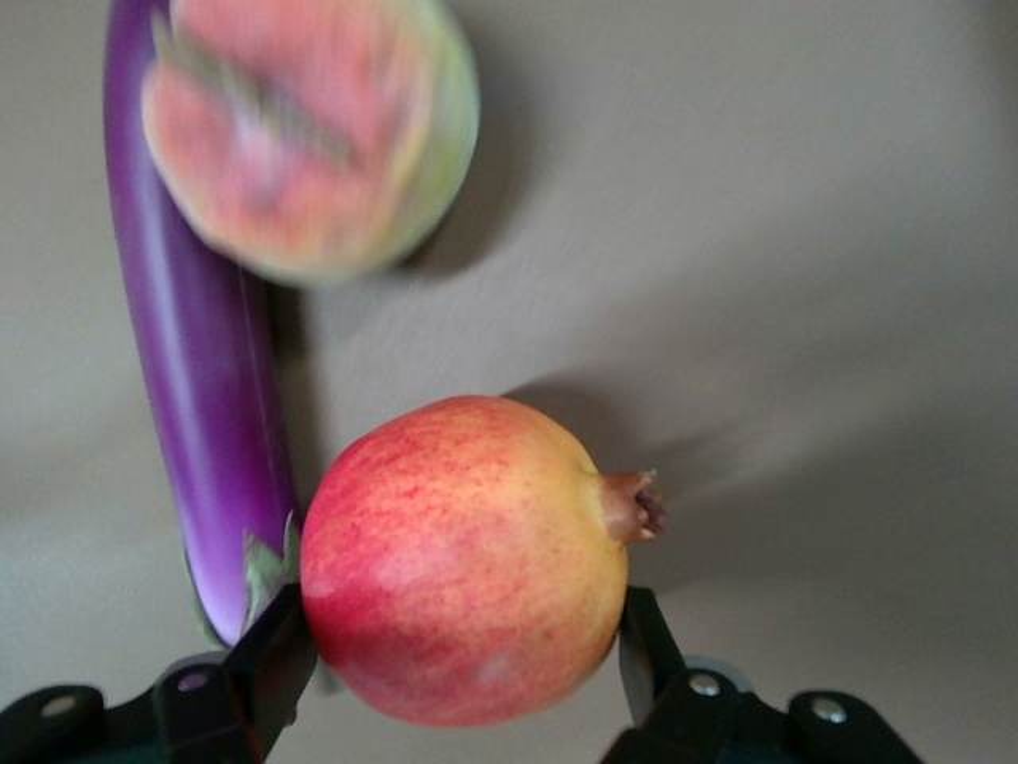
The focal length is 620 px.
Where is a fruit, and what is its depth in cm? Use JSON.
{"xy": [465, 565], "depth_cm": 12.2}
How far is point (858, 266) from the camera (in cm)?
17.6
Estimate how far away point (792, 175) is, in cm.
17.7
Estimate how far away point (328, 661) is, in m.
0.138
